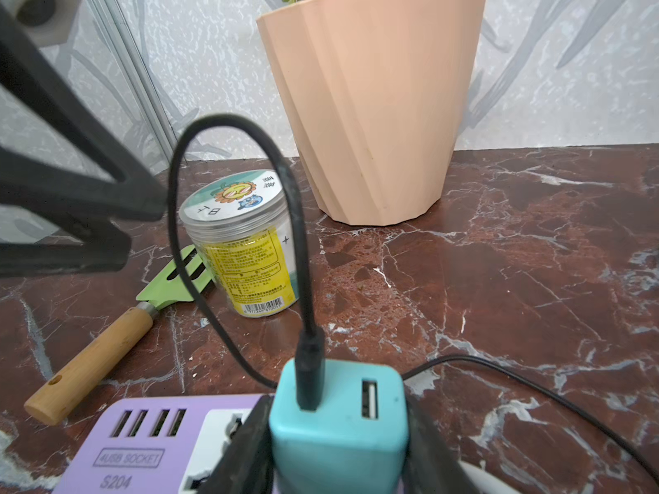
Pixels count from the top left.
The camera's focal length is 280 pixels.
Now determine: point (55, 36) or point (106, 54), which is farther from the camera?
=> point (106, 54)
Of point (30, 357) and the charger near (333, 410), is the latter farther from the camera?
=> no
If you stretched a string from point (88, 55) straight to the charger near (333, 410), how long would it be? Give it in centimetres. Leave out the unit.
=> 71.6
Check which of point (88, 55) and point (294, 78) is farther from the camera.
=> point (88, 55)
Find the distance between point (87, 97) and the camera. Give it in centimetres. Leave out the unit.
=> 51.5
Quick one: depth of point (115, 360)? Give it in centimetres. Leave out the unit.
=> 20.3
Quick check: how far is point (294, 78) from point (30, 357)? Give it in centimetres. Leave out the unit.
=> 30.8
